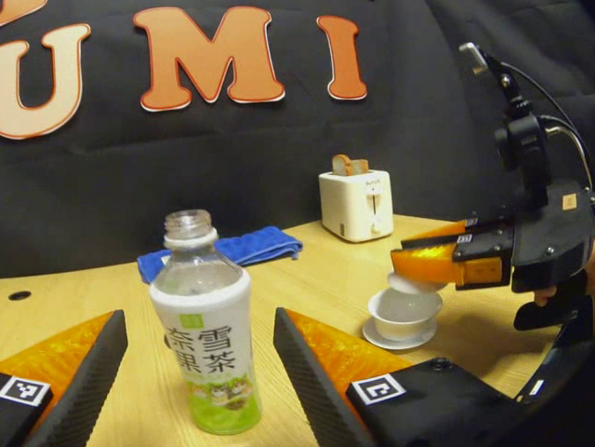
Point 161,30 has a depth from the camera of 50.9 cm.
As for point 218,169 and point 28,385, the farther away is point 218,169.
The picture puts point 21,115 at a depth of 40.7 cm.
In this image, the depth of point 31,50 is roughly 36.2 cm.
